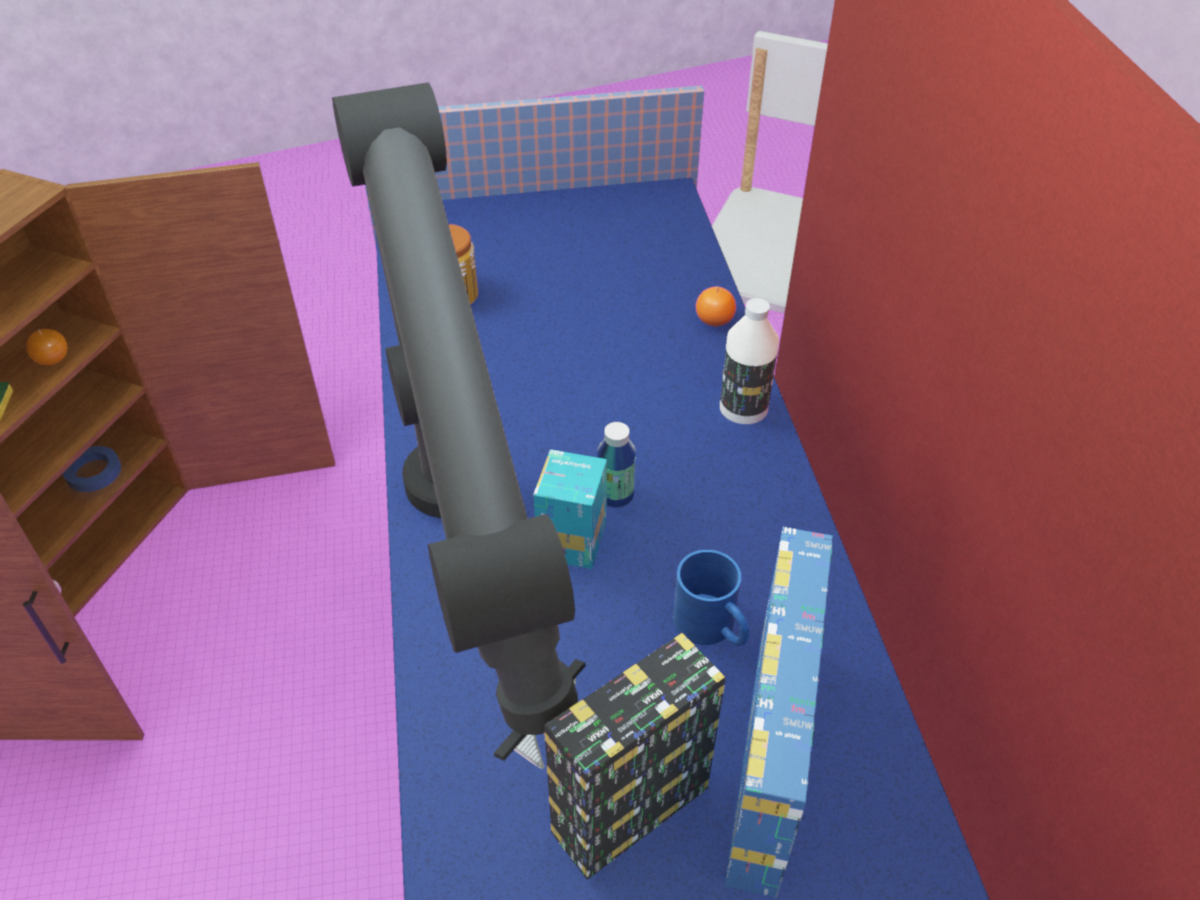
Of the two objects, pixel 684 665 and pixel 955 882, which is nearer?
pixel 684 665

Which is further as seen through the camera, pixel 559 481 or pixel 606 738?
pixel 559 481

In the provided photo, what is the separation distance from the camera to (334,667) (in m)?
2.251

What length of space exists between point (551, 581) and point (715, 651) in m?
0.430

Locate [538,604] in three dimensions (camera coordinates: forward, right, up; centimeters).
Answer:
(88.6, -5.0, -12.6)

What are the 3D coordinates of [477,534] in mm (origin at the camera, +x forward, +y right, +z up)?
(906, -102, -71)

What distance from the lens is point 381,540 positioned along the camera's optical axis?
2485 mm

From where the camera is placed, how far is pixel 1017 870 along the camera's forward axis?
4.892ft

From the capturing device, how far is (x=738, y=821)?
0.965 m

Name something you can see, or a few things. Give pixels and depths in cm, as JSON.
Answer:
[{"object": "box", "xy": [781, 715], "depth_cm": 97.0}]

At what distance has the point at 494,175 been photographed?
6.168 feet

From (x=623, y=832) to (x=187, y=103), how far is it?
307.9 cm

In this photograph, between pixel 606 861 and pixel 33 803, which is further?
pixel 33 803

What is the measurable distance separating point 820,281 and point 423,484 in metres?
0.952

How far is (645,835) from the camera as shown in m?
1.103

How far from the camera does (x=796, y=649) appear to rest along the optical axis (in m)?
1.018

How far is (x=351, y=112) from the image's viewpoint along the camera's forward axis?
112.7cm

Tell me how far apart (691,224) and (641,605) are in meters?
0.798
